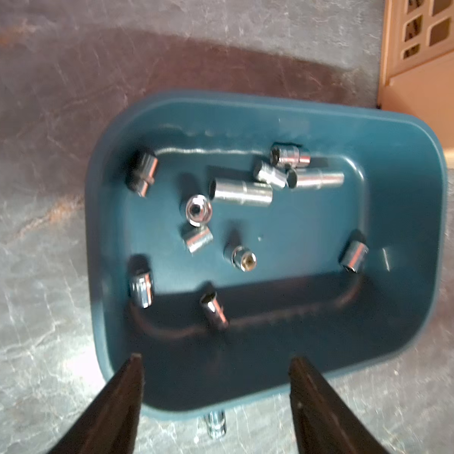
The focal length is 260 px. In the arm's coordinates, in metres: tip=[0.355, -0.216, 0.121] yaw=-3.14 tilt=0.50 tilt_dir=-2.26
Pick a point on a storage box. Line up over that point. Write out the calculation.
Storage box: pixel (406, 129)
Where the gripper would land: (170, 282)
Gap right in the image: about 0.155 m
Gap up in the image: about 0.105 m
Image right, in the arm's axes = (cos(yaw), sin(yaw)) = (cos(-3.14), sin(-3.14)) = (-1.000, -0.002)
Image up, in the arm's axes = (-sin(yaw), cos(yaw)) = (0.002, -1.000)
Move = gap right * image right + gap up * image up = 0.155 * (-1.000, -0.002) + 0.105 * (0.002, -1.000) = (-0.155, -0.105) m
New position = tip + move = (0.355, -0.216) + (-0.155, -0.105) = (0.200, -0.321) m
Distance to move = sqrt((-0.155)^2 + (-0.105)^2) = 0.187 m
Lined up to begin with (within 0.02 m)? 0.187 >= 0.02, so no
